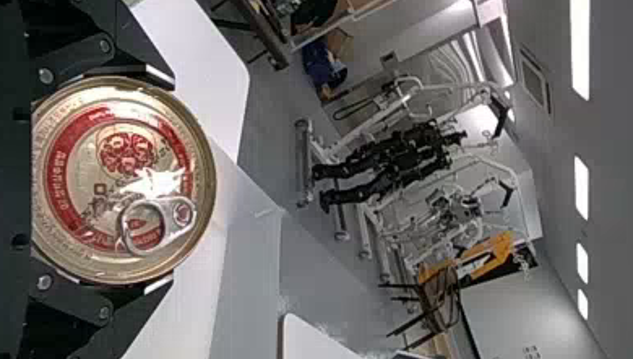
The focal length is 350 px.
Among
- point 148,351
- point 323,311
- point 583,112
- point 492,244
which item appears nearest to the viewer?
point 148,351

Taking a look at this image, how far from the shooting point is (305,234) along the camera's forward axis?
273.1 centimetres

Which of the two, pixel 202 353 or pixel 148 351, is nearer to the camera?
pixel 148 351

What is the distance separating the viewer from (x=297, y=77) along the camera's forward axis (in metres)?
4.320

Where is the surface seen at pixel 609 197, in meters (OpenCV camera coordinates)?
(3.148, 0.191, 3.665)

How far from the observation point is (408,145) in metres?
2.958

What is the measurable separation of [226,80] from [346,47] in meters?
4.282

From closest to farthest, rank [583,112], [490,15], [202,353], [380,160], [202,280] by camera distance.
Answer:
[202,353] < [202,280] < [380,160] < [583,112] < [490,15]

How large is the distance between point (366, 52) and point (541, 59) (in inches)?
82.95

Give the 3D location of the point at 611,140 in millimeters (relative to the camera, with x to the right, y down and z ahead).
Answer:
(2869, -381, 3318)

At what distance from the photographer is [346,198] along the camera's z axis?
128.43 inches

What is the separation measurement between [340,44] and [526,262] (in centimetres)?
390.9

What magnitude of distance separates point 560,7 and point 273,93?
2.913m

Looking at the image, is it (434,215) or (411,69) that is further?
(411,69)

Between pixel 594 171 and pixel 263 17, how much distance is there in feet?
13.576

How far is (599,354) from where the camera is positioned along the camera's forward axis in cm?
504.7

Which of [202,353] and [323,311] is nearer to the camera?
[202,353]

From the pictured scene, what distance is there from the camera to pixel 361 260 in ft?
11.850

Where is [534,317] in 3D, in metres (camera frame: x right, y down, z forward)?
(3.493, 2.209, 5.508)

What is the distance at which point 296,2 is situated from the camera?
58.00 inches

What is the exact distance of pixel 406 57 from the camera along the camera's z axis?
4783 millimetres

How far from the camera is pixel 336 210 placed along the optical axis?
3.451 meters

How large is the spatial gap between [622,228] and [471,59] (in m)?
2.741
